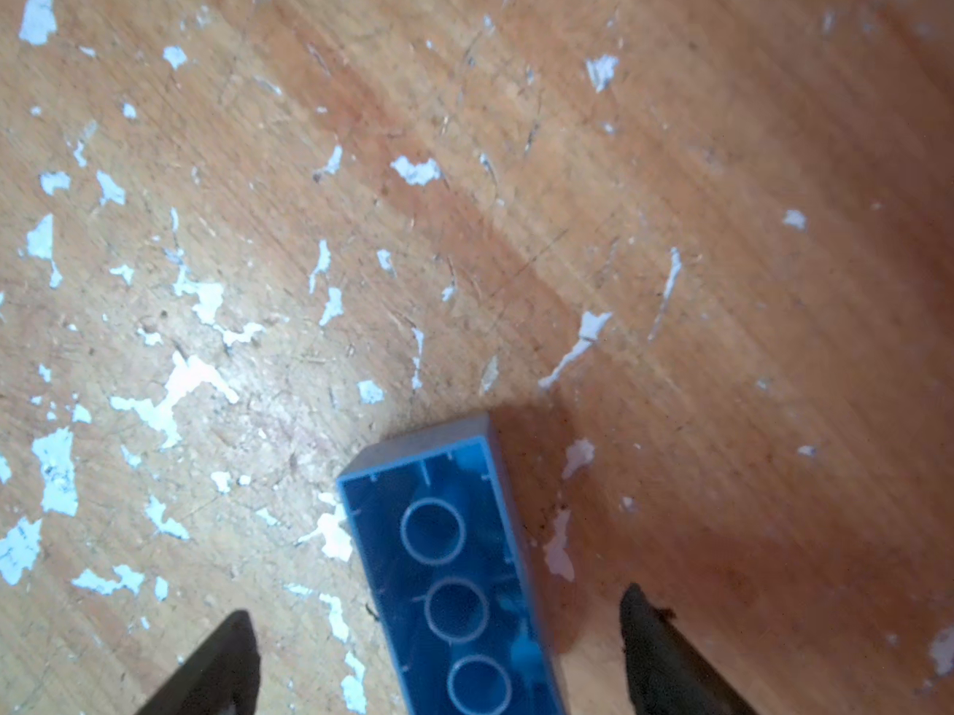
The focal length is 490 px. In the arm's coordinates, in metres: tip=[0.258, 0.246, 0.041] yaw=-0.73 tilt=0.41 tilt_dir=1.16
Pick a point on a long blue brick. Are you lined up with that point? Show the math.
Long blue brick: at (459, 611)
Where the gripper would land: (443, 633)
Gap right in the image ≈ 0.002 m
Gap up in the image ≈ 0.003 m
Image right, in the arm's axes = (cos(yaw), sin(yaw)) = (cos(-0.73), sin(-0.73)) = (0.745, -0.667)
Image up, in the arm's axes = (-sin(yaw), cos(yaw)) = (0.667, 0.745)
Move = gap right * image right + gap up * image up = 0.002 * (0.745, -0.667) + 0.003 * (0.667, 0.745) = (0.003, 0.001) m
Target = tip + move = (0.258, 0.246) + (0.003, 0.001) = (0.261, 0.247) m
Distance to move = sqrt(0.003^2 + 0.001^2) = 0.003 m
Lined up (within 0.02 m)? 0.003 < 0.02, so yes
